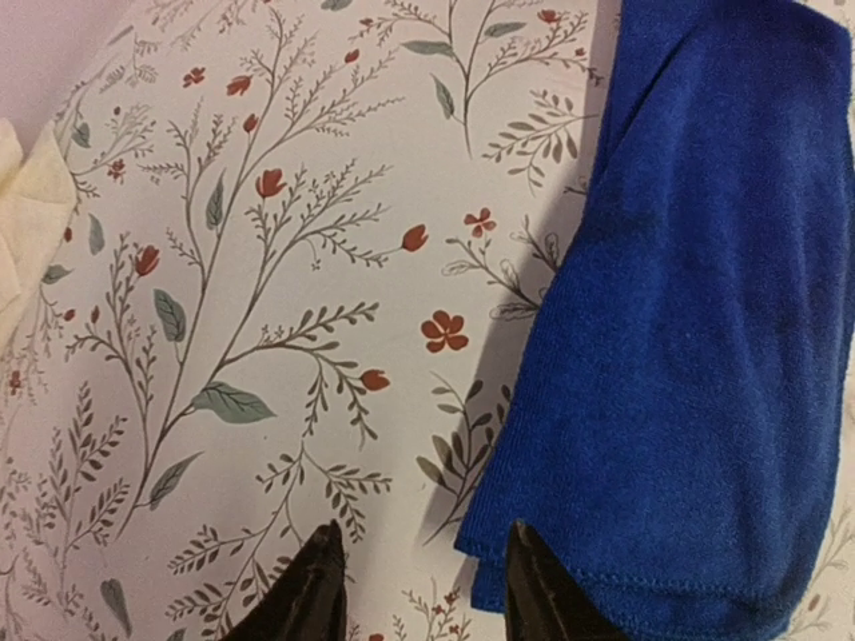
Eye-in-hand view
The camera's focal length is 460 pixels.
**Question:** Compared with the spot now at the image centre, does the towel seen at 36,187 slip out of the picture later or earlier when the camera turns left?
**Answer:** later

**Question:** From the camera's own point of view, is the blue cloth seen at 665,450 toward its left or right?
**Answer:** right

